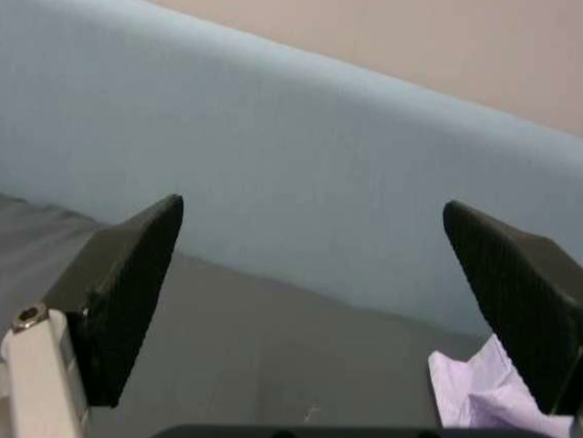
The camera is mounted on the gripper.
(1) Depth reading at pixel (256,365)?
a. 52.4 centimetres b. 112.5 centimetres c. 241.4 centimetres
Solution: a. 52.4 centimetres
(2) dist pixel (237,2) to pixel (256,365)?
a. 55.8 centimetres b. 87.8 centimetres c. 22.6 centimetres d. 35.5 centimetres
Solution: a. 55.8 centimetres
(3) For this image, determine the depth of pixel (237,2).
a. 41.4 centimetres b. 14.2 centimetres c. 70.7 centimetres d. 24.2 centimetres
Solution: c. 70.7 centimetres
